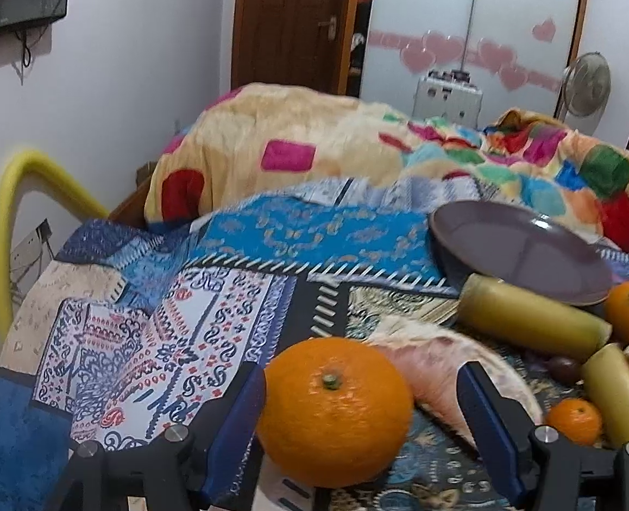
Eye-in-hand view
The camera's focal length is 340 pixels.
Tell me if the point at (431, 62) is farther away than the point at (500, 127).
(A) Yes
(B) No
=> (A)
At what distance from the camera does the point at (503, 301) appear?
(A) 2 in
(B) 4 in
(C) 7 in
(D) 1 in
=> (C)
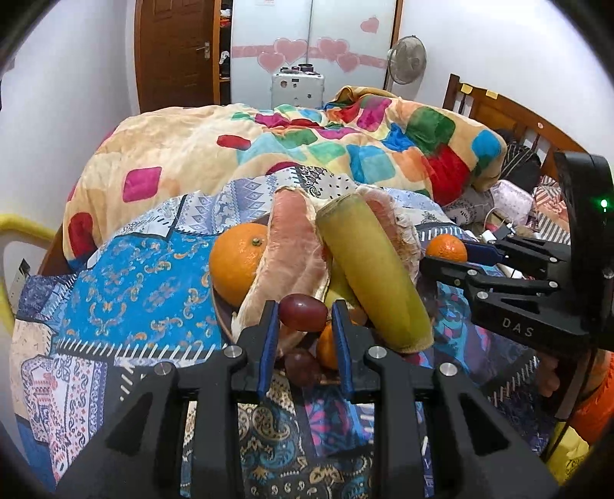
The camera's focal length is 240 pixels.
Tell me if the point at (337, 58) is farther away than the point at (165, 318).
(A) No
(B) Yes
=> (B)
At what distance from the camera does the point at (213, 284) appear?
(A) 4 in
(B) 6 in
=> (B)
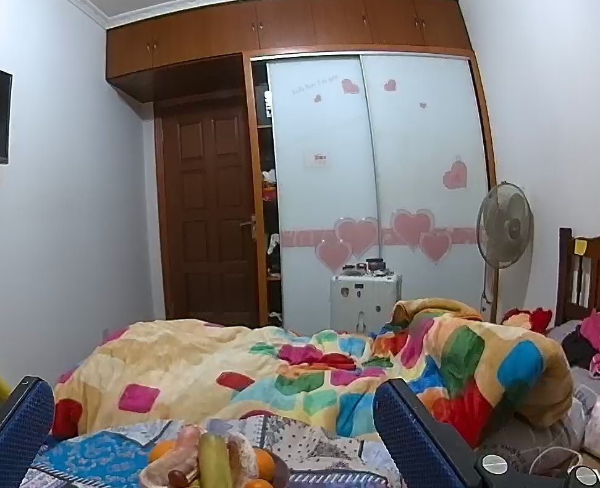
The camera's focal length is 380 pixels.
Tell me if the point at (257, 196) is farther away than the point at (316, 348).
(A) No
(B) Yes
=> (B)
At what distance from the camera does the point at (324, 464) appear?
(A) 6 in
(B) 19 in
(C) 10 in
(D) 3 in
=> (B)
